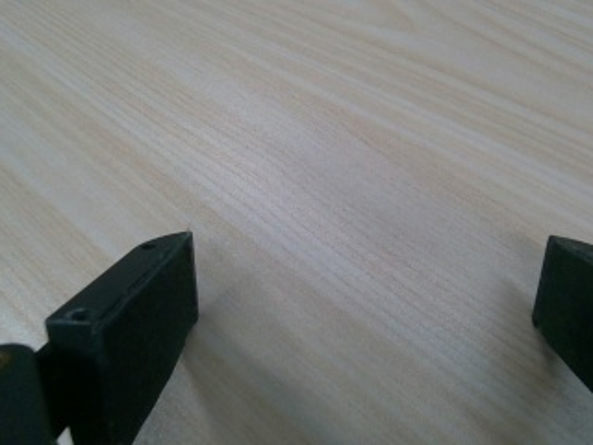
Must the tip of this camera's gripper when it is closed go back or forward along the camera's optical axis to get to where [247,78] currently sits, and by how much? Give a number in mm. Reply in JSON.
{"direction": "forward", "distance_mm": 31}

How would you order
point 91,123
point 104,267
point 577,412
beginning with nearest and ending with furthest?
1. point 577,412
2. point 104,267
3. point 91,123

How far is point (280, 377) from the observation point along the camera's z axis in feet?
0.31

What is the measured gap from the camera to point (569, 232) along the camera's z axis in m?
0.11

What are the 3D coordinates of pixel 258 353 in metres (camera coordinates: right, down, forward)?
(-0.009, 0.032, 0.098)

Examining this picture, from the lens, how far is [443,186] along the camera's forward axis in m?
0.12

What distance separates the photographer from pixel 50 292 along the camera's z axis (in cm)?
10.9

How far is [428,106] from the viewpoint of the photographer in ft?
0.43

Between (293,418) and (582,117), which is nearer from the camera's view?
(293,418)

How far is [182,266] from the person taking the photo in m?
0.08

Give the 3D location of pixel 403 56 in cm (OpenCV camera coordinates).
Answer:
(3.9, -6.1, 14.4)

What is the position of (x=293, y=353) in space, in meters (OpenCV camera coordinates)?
(0.000, 0.032, 0.098)

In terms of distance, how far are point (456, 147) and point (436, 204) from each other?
23 mm

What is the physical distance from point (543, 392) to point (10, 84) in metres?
0.19

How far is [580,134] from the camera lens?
0.12 metres

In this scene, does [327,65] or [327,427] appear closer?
[327,427]

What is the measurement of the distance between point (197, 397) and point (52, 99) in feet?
0.37

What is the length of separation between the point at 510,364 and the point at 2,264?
5.26 inches

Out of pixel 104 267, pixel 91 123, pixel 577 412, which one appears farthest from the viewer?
pixel 91 123

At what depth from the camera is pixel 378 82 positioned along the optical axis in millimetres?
139

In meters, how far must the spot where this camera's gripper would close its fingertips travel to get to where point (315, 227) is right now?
0.01

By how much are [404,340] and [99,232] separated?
0.288 ft

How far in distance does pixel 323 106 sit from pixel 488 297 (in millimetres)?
79

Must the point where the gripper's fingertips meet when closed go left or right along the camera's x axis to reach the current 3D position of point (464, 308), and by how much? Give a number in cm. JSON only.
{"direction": "right", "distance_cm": 2.6}

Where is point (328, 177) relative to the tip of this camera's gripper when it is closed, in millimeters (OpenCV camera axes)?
(-7, -20, 10)

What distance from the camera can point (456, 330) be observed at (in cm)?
9.7
